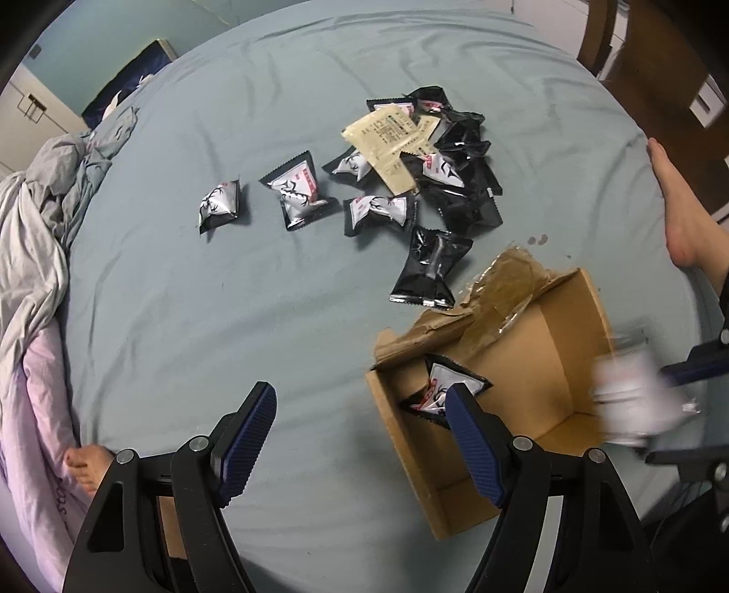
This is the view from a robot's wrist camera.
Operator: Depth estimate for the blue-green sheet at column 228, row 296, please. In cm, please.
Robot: 26.4 centimetres.
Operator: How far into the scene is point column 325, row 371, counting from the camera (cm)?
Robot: 24.2 centimetres.
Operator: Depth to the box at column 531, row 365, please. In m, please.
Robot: 0.220 metres.
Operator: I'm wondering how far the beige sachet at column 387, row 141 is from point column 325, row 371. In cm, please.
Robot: 23.1 centimetres.
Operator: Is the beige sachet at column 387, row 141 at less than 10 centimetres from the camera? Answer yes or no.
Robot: No.
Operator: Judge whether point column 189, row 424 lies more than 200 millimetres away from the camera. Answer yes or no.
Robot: Yes.
